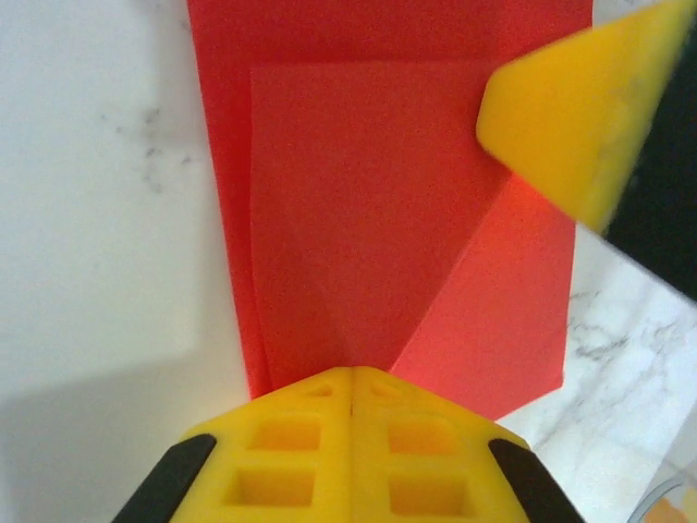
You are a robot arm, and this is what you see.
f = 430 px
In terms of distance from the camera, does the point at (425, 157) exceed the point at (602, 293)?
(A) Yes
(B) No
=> (B)
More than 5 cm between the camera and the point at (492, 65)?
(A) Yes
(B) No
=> (A)
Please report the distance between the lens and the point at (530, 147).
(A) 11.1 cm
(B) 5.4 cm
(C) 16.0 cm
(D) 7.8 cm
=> (D)
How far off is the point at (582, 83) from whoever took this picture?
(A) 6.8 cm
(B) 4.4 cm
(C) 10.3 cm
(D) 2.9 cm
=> (A)
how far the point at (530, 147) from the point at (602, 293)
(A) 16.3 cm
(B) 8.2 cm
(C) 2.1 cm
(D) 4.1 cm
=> (B)
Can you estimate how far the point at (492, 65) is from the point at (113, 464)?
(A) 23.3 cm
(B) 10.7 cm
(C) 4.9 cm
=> (B)
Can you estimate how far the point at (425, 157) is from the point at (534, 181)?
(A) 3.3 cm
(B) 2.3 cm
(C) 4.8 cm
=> (B)
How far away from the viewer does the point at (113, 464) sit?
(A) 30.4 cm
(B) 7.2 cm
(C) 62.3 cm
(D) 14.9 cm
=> (B)
